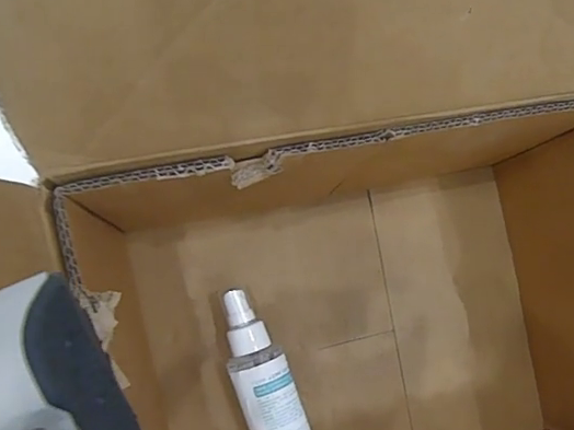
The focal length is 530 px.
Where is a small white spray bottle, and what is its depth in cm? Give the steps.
Position in the image: (260, 373)
Opposite edges: (237, 396), (292, 376)
Size in the image = sqrt((292 - 237)^2 + (396 - 376)^2) = 59 px
Actual size: about 3.8 cm
Depth = focal length * actual size / size in the image = 530 * 3.8 / 59 = 34.1 cm
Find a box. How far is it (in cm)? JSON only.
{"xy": [337, 53], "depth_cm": 19.7}
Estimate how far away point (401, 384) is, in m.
0.405
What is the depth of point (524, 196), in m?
0.391
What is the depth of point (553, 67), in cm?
23.8
